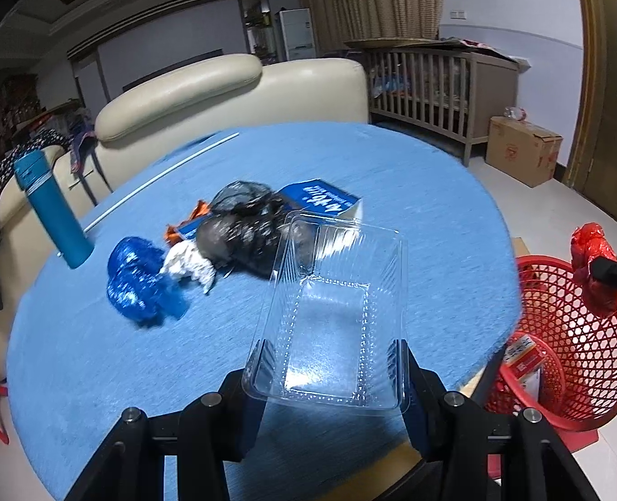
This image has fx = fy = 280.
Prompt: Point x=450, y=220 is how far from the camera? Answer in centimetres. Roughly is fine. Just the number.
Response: 29

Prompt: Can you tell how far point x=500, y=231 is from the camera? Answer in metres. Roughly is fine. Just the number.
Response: 0.26

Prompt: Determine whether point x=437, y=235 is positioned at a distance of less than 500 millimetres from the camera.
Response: Yes.

